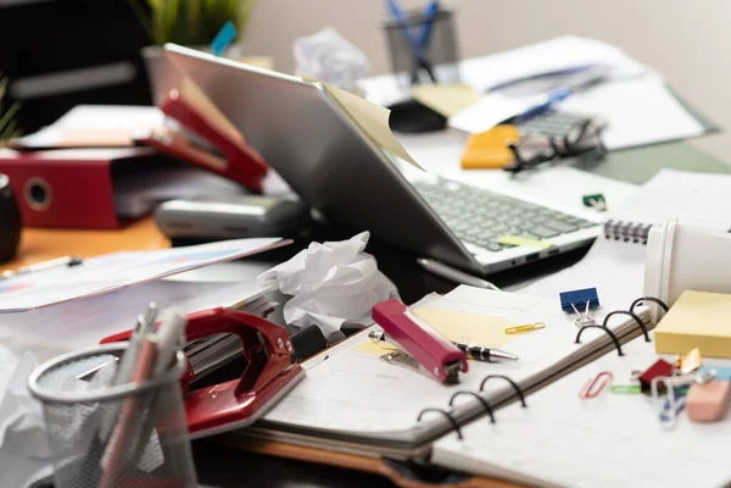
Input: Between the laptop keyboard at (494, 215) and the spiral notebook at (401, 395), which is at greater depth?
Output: the laptop keyboard
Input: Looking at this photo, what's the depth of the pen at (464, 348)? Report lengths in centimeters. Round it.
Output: About 87 cm.
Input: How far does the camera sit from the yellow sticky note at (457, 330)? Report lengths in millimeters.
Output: 904 mm, roughly.
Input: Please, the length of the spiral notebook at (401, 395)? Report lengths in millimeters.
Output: It's 237 mm long.
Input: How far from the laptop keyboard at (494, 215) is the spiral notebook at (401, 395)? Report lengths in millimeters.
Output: About 349 mm apart.
